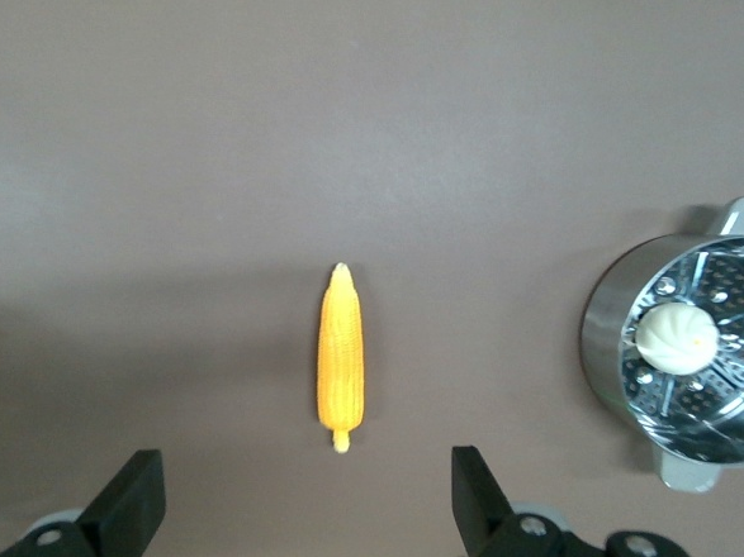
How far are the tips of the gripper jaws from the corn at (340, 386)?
Around 361 mm, I'd say.
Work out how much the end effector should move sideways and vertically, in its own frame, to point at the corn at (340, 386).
The gripper should go 13 mm right and 99 mm down.
